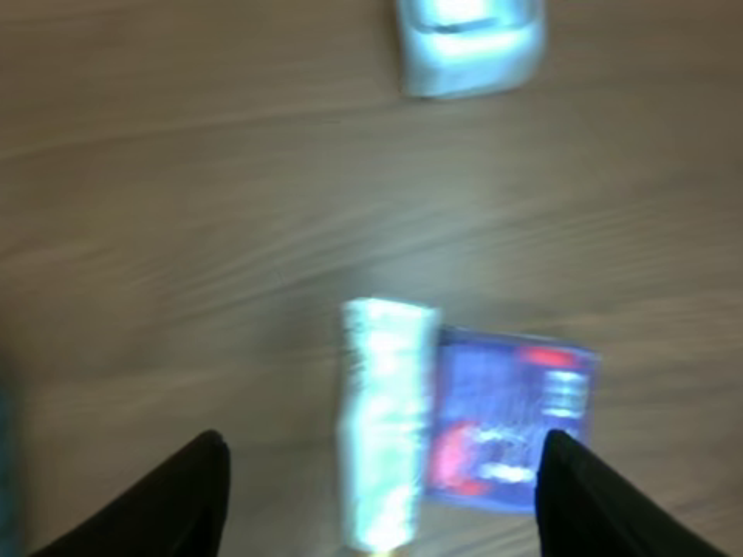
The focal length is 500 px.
Q: What's the sideways correction so the jaws line up with the purple pack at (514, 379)?
A: Right 10.8 cm
Q: so is the white tube left of the tool tip or what
Yes or no?
A: No
Q: what's the forward distance to the white tube from the fingertips along the tool axis
A: 27.9 cm
Q: How far in front of the tool tip does the purple pack sit along the approach axis, ignoring sideways offset?
A: 24.0 cm
